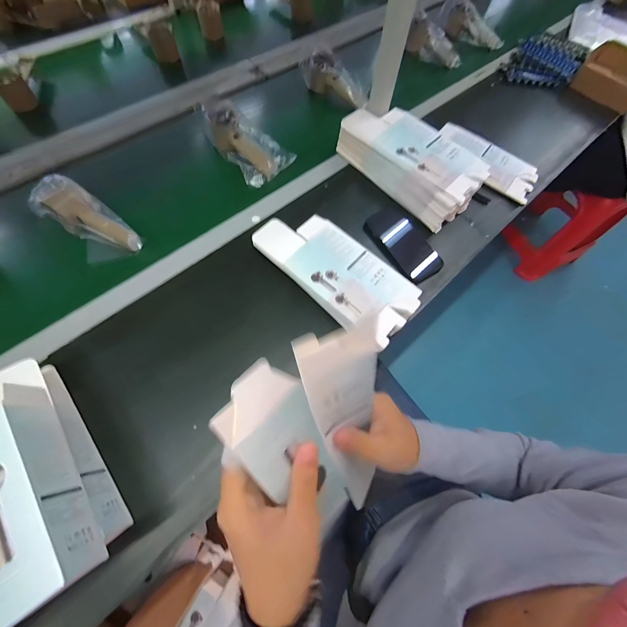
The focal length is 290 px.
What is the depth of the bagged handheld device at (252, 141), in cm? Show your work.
Edge pixels: (201, 106), (283, 170)
Physical size: about 20.1 cm
Size in pixels = sqrt((283 - 201)^2 + (170 - 106)^2) = 104 px
Depth = focal length * physical size / size in pixels = 290 * 20.1 / 104 = 56.0 cm
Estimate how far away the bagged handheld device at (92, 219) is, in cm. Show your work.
Edge pixels: (43, 177), (129, 256)
Physical size: about 18.6 cm
Size in pixels = sqrt((129 - 43)^2 + (256 - 177)^2) = 117 px
Depth = focal length * physical size / size in pixels = 290 * 18.6 / 117 = 46.1 cm
